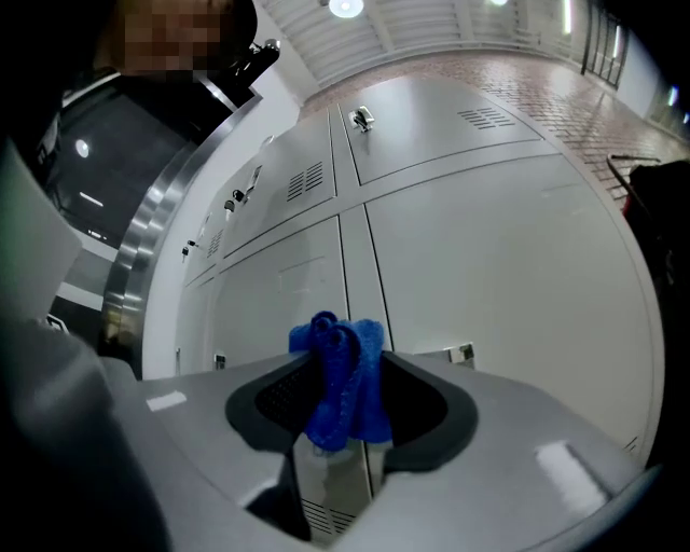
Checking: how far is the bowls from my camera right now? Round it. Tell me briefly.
No bowls in view, so I can't say.
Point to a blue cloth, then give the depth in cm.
(343, 377), 9 cm
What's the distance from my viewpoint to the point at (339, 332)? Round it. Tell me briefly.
From the lens, the point at (339, 332) is about 10 cm away.
